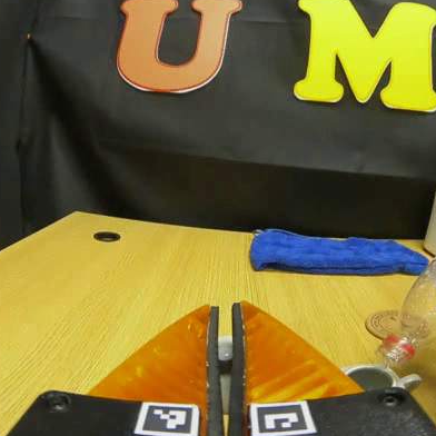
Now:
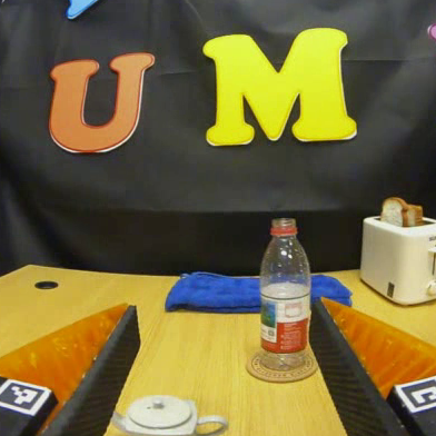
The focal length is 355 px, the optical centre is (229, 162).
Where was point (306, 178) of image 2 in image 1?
[387, 144]
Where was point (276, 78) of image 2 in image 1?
[370, 42]
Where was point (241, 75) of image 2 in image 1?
[336, 33]
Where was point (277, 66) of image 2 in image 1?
[372, 31]
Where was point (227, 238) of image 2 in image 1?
[301, 195]
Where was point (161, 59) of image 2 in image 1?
[249, 6]
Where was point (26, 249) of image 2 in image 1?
[71, 193]
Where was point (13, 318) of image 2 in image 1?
[84, 284]
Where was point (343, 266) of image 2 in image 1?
[406, 234]
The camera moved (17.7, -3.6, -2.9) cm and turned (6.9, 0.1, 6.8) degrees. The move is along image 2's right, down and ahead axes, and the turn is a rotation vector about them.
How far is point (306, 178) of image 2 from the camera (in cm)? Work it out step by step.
In image 1: (387, 144)
Lens distortion: too large to triangulate
Depth ≈ 74.4 cm
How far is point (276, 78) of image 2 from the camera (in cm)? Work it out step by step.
In image 1: (370, 42)
Lens distortion: too large to triangulate
Depth ≈ 78.5 cm
